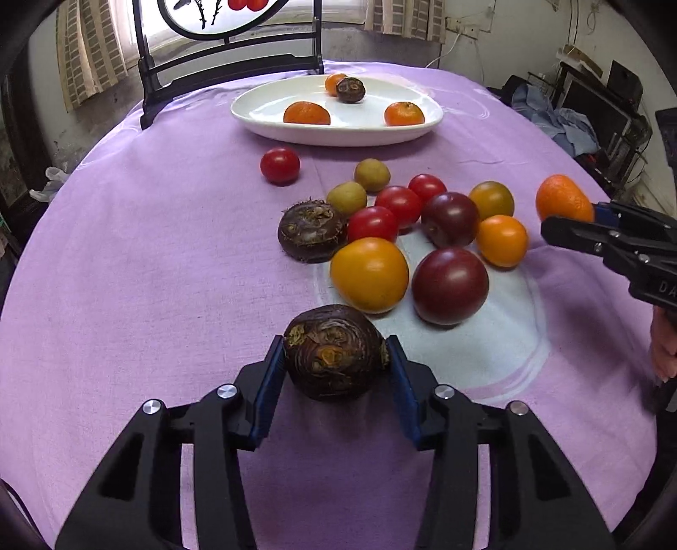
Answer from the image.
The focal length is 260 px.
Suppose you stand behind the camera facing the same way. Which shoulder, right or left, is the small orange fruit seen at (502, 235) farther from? left
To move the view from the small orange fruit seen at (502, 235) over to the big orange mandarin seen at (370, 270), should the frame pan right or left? left
